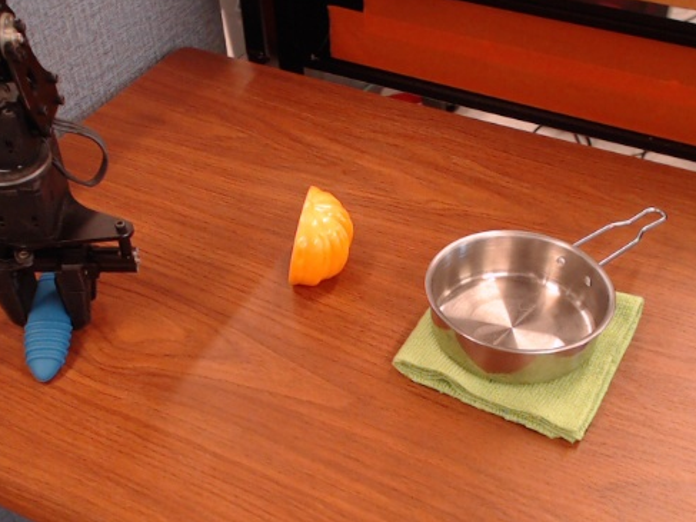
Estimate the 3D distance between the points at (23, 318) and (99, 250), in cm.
6.1
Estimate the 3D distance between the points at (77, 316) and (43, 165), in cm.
10.0
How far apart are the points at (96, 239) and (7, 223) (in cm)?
4.2
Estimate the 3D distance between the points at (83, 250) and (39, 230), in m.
0.026
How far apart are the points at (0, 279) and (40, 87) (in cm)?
11.2
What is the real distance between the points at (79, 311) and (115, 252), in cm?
4.1
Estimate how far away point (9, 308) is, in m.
0.474
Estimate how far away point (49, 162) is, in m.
0.416
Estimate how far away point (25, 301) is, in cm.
48.5
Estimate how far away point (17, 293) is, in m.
0.472
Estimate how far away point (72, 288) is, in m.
0.464
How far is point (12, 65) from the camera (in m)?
0.364
